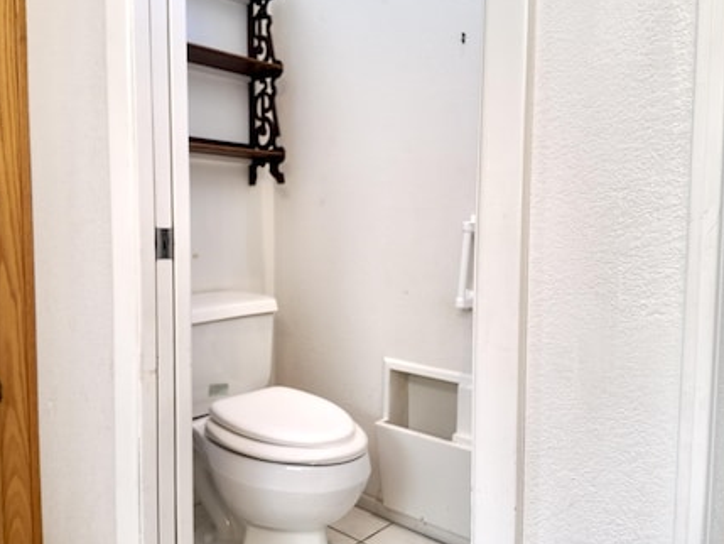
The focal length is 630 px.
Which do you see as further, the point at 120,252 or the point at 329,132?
the point at 329,132

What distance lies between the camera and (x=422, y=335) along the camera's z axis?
6.25ft

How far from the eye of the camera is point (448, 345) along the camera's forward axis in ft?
6.09

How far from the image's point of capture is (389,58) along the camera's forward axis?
1.91 metres

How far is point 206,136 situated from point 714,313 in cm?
176

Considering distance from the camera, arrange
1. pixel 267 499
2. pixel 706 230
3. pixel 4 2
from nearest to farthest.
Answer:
pixel 706 230 → pixel 4 2 → pixel 267 499

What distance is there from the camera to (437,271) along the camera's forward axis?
1860mm

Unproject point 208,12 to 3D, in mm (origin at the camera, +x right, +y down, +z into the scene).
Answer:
(-499, -839, 1998)

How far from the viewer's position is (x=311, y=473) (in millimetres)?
1491

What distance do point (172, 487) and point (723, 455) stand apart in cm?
88

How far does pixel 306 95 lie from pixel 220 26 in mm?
358

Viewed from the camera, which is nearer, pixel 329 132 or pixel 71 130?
pixel 71 130

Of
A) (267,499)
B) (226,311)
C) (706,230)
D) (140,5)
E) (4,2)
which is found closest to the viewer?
(706,230)

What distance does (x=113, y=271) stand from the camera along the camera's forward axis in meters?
1.08

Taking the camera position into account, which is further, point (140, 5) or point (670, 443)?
point (140, 5)

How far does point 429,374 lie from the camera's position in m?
1.90

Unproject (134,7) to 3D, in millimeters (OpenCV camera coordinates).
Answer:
(-377, -436, 1012)

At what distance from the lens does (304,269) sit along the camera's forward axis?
86.3 inches

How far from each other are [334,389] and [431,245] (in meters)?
0.62

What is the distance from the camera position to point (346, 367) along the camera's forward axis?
2.10 meters

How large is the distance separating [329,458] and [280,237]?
97 centimetres

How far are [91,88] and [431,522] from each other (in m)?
1.50

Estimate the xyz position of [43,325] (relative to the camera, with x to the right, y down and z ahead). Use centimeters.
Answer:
(-68, 11, 129)
